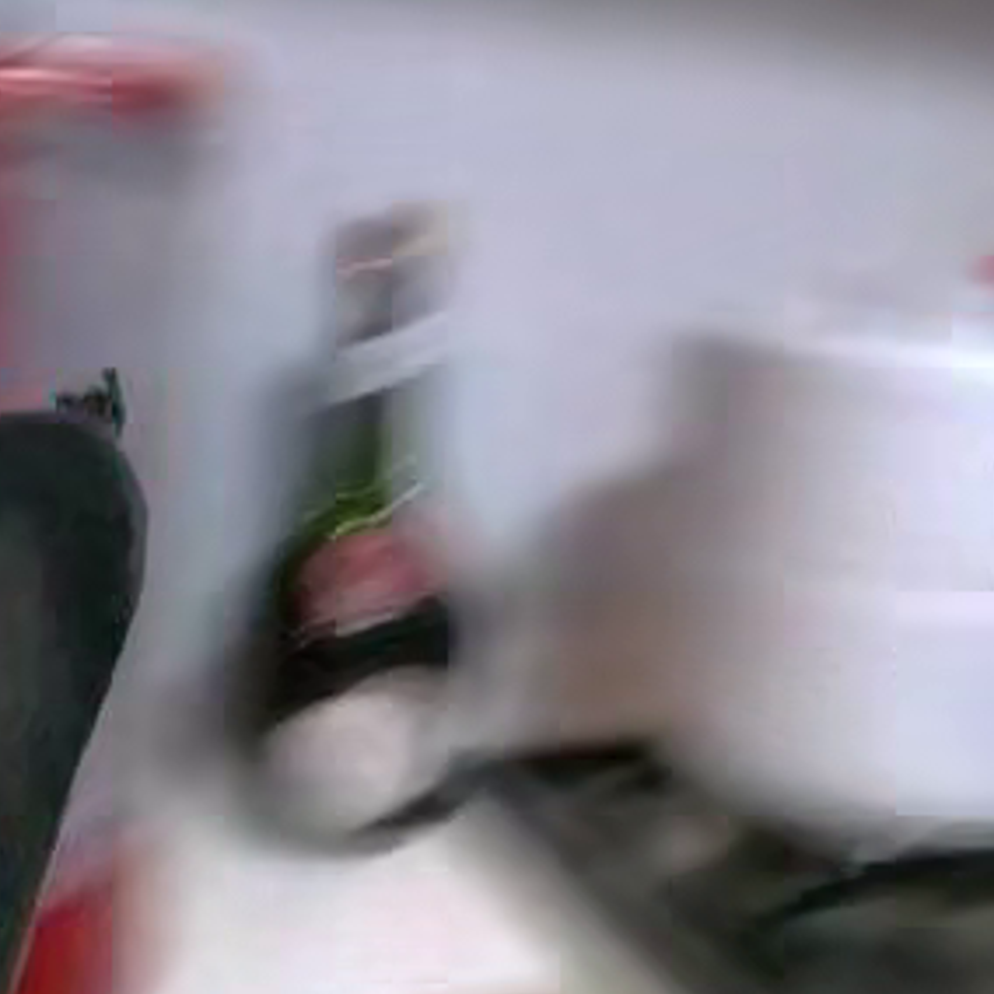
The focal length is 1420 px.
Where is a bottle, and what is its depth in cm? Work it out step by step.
Location: (351, 722)
Endpoints: (348, 849), (367, 219)
Apparent span = √((367 − 348)² + (849 − 219)²) = 630 px
Real span ≈ 23.7 cm
Distance from the camera = focal length × real span ÷ apparent span = 1420 × 23.7 ÷ 630 = 53.4 cm
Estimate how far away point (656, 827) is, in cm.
55.2
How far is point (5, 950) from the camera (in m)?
0.08
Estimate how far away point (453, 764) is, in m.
0.55
